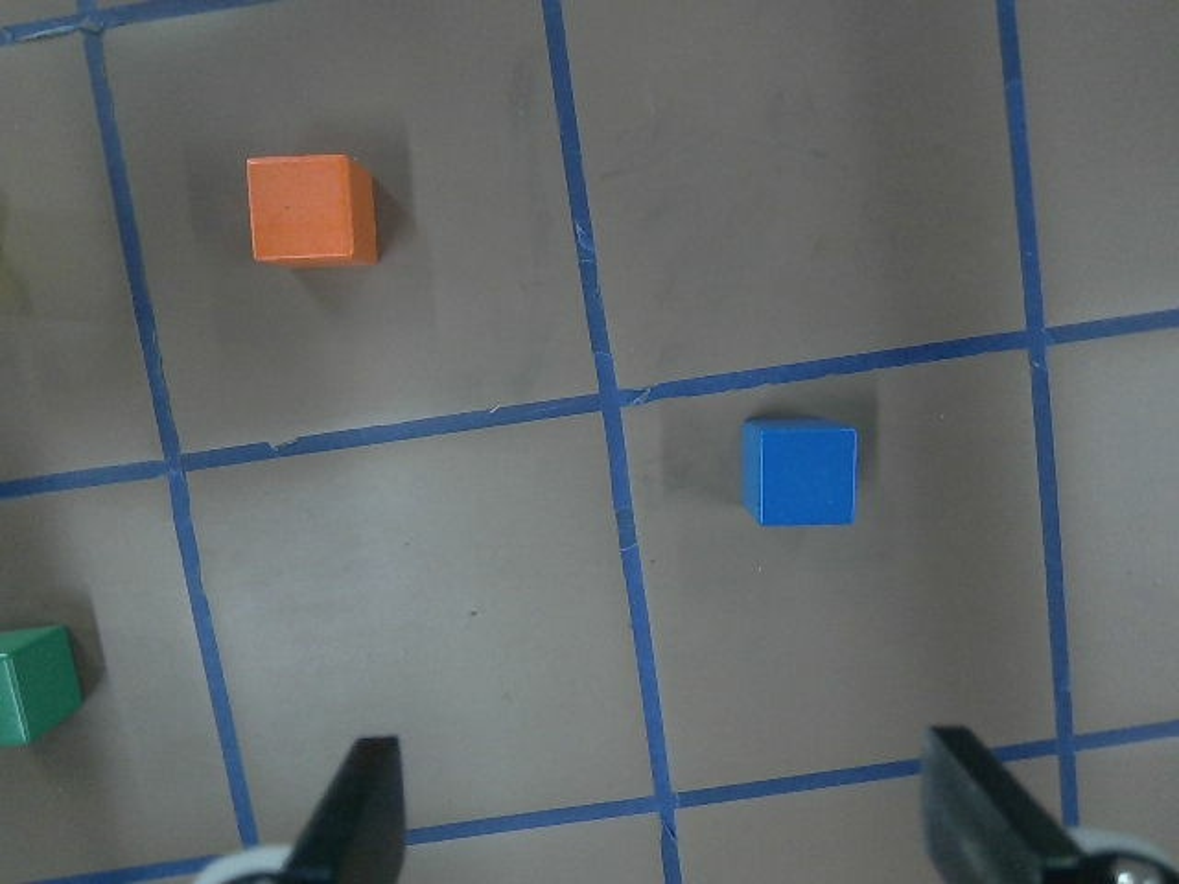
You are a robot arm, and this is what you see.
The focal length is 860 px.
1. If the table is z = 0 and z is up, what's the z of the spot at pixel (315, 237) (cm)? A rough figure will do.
It's 5 cm up.
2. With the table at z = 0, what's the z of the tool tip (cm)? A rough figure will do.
The tips are 32 cm up.
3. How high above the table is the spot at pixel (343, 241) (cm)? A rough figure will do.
Its height is 5 cm.
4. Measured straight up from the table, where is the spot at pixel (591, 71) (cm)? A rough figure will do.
It's 0 cm up.
